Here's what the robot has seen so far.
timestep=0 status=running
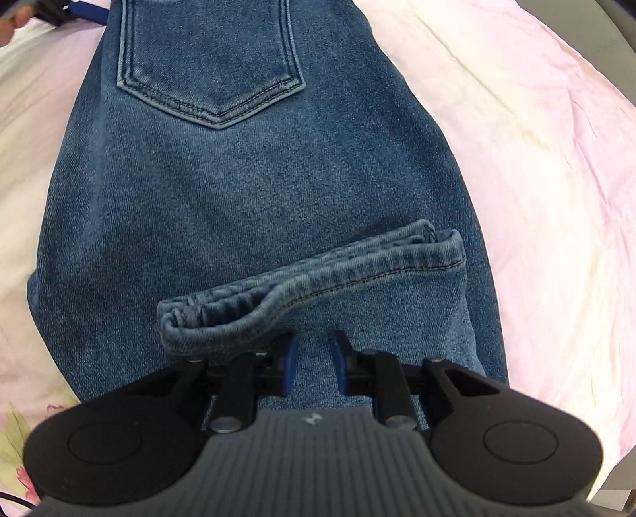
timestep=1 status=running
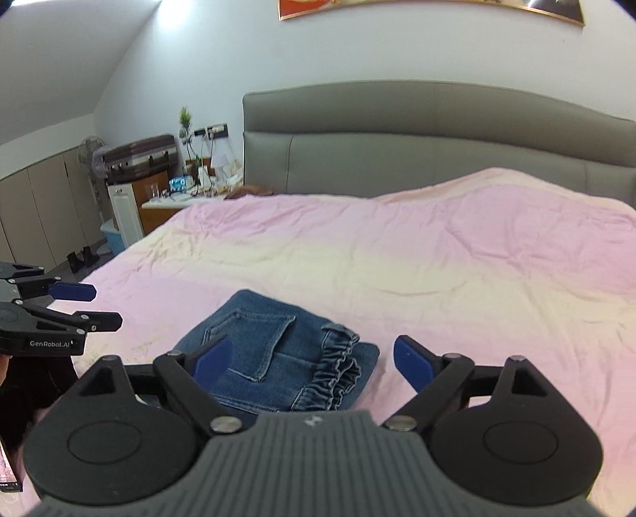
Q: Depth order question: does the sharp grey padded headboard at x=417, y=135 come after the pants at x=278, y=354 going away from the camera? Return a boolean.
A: true
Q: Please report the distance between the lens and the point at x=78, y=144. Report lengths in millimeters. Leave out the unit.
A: 1965
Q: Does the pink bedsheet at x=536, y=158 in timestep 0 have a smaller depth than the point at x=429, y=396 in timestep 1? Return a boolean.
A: false
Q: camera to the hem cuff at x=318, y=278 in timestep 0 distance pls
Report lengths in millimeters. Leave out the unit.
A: 130
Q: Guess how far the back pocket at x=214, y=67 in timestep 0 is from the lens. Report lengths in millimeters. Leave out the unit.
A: 141
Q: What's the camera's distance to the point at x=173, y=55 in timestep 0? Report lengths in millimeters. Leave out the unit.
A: 133
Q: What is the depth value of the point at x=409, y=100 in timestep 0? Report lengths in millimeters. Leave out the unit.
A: 165
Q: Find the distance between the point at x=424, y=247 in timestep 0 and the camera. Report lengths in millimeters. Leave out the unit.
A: 136
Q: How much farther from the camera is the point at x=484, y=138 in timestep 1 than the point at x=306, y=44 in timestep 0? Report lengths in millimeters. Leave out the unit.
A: 729
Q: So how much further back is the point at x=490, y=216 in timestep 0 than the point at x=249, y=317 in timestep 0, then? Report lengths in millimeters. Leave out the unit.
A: 64
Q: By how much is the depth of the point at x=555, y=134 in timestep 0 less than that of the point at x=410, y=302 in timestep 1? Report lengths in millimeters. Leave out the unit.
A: 292
